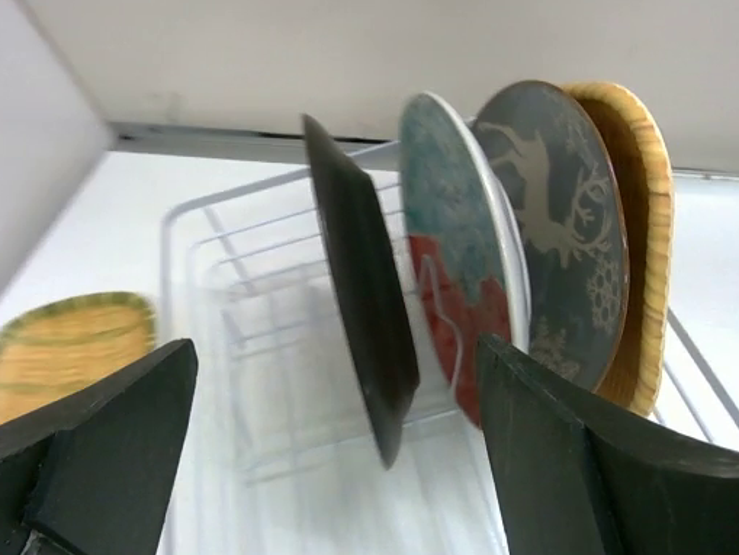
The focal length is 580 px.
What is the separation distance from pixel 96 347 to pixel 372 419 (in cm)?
34.5

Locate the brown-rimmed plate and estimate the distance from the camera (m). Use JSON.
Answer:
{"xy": [359, 288], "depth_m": 0.276}

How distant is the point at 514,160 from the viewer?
0.369 m

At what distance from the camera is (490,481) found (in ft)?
1.325

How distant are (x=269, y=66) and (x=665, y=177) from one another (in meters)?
0.433

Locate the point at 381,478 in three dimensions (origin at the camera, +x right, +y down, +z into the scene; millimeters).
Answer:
(8, 146, 418)

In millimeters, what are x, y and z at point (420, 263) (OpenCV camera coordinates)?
(38, -11, 439)

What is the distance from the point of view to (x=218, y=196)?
2.031 ft

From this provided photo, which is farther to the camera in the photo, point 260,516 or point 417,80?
point 417,80

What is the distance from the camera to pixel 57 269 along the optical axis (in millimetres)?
604

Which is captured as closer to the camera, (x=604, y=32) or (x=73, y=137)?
(x=604, y=32)

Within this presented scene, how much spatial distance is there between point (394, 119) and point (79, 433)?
0.551 meters

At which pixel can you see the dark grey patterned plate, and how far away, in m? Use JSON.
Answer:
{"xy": [562, 230], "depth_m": 0.328}

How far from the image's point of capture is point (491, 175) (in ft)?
0.920

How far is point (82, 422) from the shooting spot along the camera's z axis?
3.46 inches

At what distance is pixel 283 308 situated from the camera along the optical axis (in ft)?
1.716

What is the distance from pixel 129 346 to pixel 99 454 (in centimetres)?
44.0

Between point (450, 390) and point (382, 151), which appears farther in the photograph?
point (382, 151)

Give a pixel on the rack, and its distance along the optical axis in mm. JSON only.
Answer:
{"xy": [250, 361], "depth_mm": 496}

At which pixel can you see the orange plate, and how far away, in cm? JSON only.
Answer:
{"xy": [642, 244], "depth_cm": 27.6}

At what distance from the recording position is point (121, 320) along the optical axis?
0.510 metres
